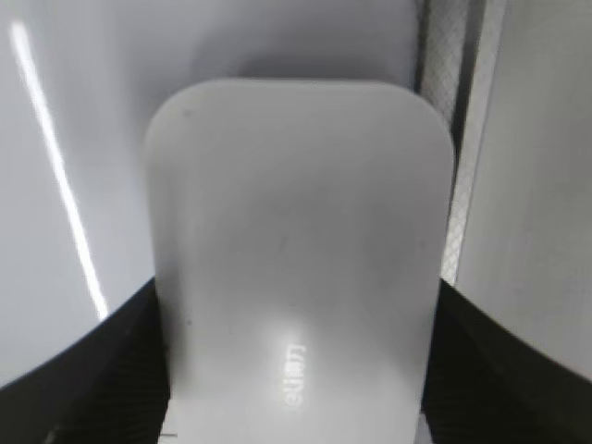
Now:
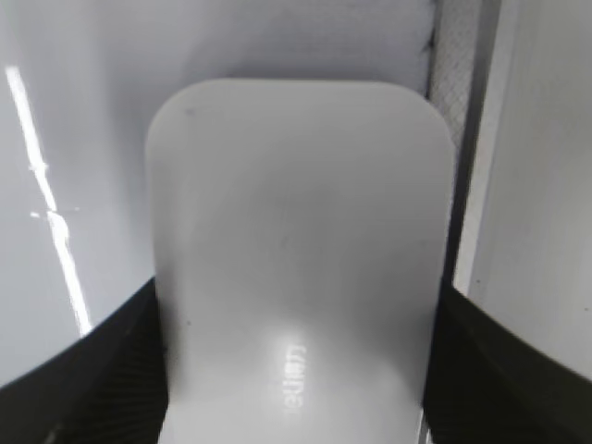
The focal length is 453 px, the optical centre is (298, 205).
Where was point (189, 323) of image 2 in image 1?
moved
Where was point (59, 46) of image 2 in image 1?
out of view
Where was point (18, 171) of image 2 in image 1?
out of view
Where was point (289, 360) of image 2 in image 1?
moved
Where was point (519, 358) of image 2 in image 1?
on the gripper
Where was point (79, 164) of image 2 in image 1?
out of view
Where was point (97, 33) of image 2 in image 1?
out of view
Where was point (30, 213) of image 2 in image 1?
out of view
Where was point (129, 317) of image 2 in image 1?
on the gripper
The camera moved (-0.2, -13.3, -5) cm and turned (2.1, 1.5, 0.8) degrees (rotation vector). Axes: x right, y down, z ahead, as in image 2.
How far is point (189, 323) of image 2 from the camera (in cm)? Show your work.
Match in image 1: it moved, so can't triangulate
Depth: about 10.0 cm
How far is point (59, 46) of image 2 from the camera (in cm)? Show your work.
Match in image 1: out of view, so can't triangulate
Depth: about 10.7 cm
